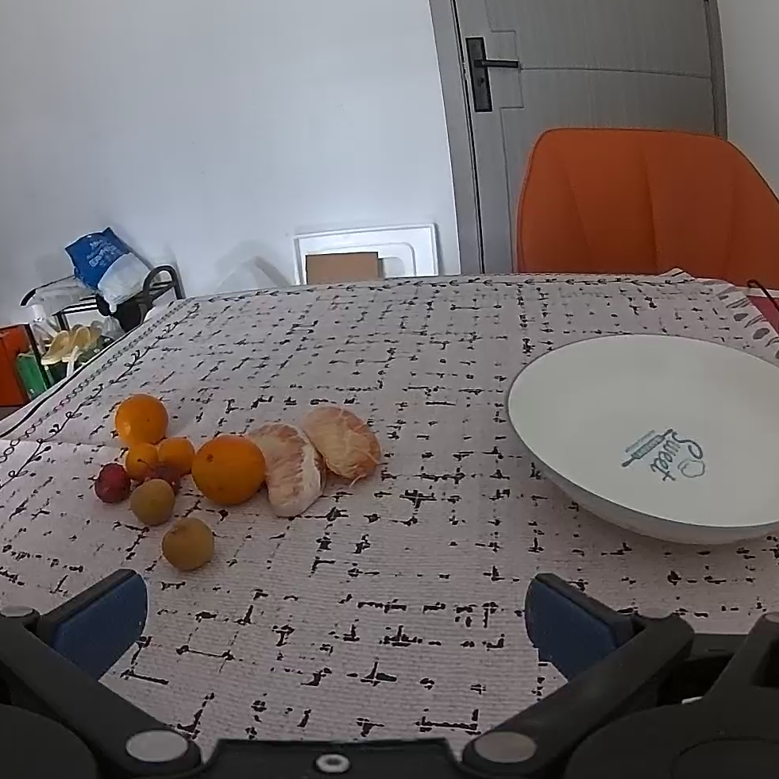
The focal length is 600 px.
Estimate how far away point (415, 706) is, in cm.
21.4
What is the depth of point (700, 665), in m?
0.072
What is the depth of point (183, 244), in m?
2.013
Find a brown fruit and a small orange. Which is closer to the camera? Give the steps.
Brown fruit: pixel (190, 542), depth ≈ 29.7 cm
Small orange: pixel (229, 467), depth ≈ 33.4 cm
Compare the depths: 29.7 < 33.4
Closer to the camera: brown fruit
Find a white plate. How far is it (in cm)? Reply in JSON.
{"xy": [680, 438], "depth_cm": 32.2}
